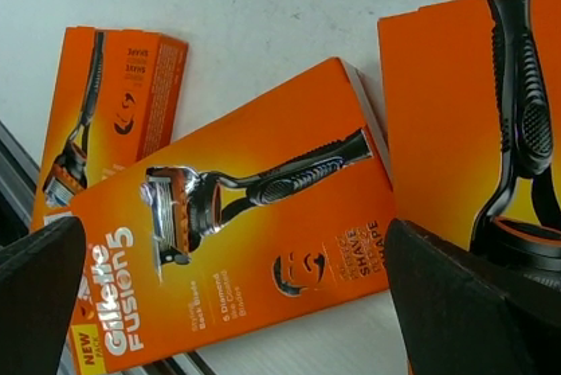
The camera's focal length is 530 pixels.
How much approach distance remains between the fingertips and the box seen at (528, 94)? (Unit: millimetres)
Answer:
approximately 44 mm
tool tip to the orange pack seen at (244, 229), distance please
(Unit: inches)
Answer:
approximately 3.8 in
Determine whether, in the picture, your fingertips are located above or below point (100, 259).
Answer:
above
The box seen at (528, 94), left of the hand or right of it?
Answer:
right
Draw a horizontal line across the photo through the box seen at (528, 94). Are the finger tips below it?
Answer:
yes
